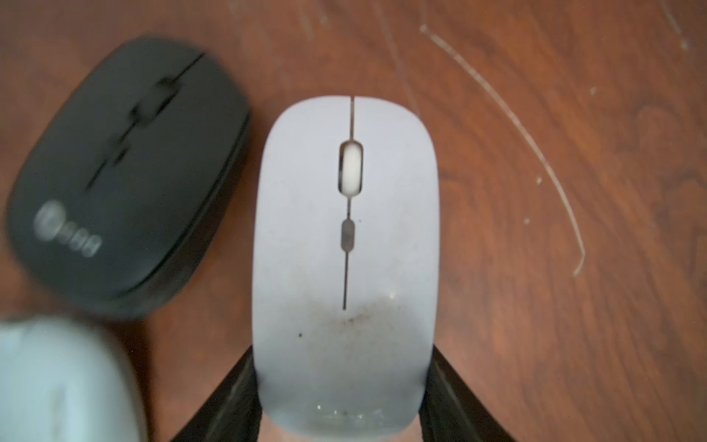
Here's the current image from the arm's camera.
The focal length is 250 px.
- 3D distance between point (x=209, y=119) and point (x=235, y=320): 7.6cm
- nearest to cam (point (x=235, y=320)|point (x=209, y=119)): point (x=209, y=119)
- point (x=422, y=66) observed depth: 10.3cm
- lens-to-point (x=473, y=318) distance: 10.9cm
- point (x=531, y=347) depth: 11.0cm
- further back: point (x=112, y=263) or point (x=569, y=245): point (x=569, y=245)
